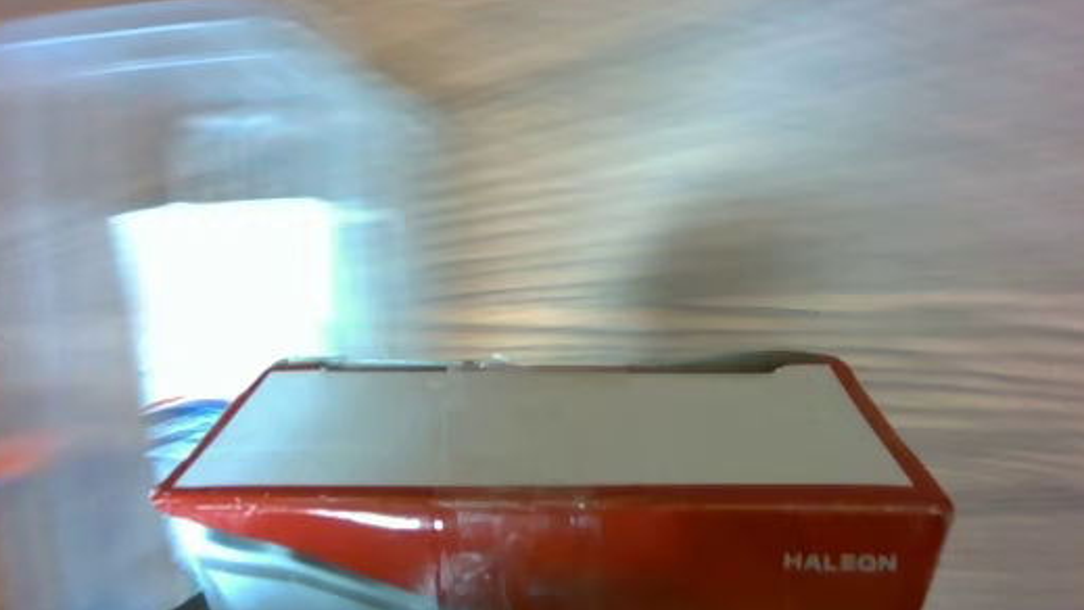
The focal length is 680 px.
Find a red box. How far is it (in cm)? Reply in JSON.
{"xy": [500, 537], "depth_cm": 5.7}
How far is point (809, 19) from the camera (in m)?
0.249
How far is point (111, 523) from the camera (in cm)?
39.5
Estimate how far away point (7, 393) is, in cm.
40.2
